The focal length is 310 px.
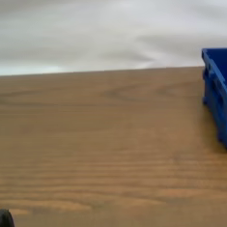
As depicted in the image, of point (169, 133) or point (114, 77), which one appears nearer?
point (169, 133)

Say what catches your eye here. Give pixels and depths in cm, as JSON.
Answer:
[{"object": "white backdrop", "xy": [50, 0], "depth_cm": 55.0}]

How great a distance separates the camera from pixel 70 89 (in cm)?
56.0

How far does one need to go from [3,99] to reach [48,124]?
0.406ft

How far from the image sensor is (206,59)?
0.419 metres

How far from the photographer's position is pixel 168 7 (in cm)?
53.9

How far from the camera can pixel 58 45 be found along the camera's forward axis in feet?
1.929

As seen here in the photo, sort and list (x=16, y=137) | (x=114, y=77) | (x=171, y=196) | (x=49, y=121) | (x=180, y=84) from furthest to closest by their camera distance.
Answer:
1. (x=114, y=77)
2. (x=180, y=84)
3. (x=49, y=121)
4. (x=16, y=137)
5. (x=171, y=196)

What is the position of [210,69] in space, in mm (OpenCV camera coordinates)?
(129, -59, 400)

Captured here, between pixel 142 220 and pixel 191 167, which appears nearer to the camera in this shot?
pixel 142 220

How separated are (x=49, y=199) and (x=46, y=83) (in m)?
0.290

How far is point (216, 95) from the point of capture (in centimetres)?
38.9

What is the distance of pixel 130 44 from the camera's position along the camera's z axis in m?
0.578

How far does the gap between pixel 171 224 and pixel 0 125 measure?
298mm

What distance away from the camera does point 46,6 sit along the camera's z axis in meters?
0.555

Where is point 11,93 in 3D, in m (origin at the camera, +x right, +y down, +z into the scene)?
(-0.171, -0.034, 0.563)

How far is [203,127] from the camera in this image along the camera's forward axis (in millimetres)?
424

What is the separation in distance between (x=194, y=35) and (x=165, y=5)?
7.7cm
